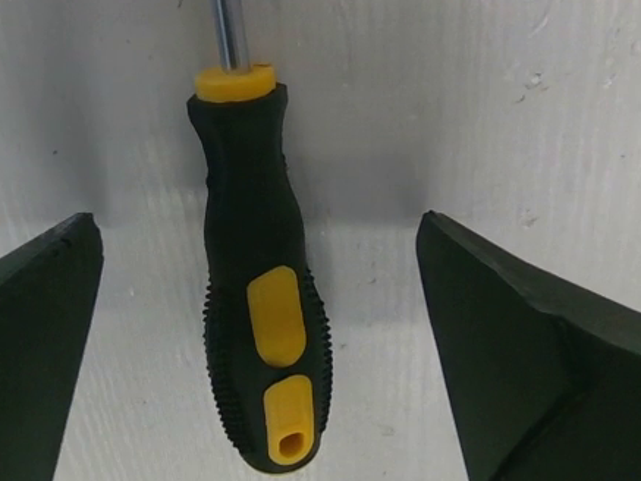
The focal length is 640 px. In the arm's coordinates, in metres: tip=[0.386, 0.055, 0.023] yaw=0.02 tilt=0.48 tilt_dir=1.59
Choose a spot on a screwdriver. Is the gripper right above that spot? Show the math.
Screwdriver: pixel (277, 321)
Going straight down, the gripper lands at: (260, 225)
Gap right in the picture ≈ 0.004 m
Gap up in the picture ≈ -0.014 m
Picture right, in the arm's axes = (cos(yaw), sin(yaw)) = (cos(0.02), sin(0.02)) = (1.000, 0.020)
Picture up, in the arm's axes = (-sin(yaw), cos(yaw)) = (-0.020, 1.000)
Move = gap right * picture right + gap up * picture up = 0.004 * (1.000, 0.020) + (-0.014) * (-0.020, 1.000) = (0.004, -0.014) m
New position = tip + move = (0.386, 0.055) + (0.004, -0.014) = (0.390, 0.041) m
Length of the move = sqrt(0.004^2 + (-0.014)^2) = 0.015 m
Lined up (within 0.02 m)? 0.015 < 0.02, so yes
